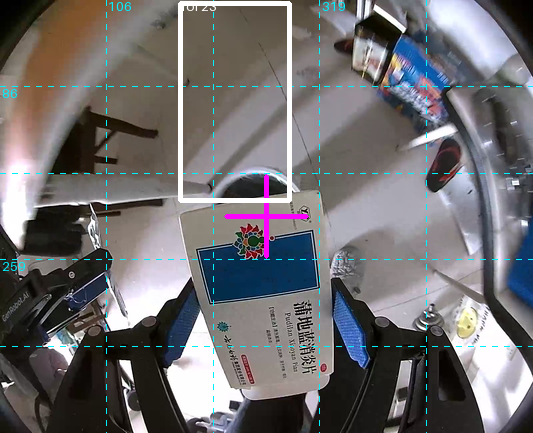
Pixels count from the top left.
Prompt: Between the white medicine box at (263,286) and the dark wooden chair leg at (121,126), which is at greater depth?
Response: dark wooden chair leg

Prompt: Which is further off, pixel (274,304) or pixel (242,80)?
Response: pixel (242,80)

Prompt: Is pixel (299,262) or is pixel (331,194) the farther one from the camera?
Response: pixel (331,194)

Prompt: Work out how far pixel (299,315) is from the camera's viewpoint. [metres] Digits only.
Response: 0.104

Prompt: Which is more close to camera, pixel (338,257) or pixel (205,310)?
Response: pixel (205,310)

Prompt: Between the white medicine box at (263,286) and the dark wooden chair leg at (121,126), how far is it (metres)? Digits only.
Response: 0.910

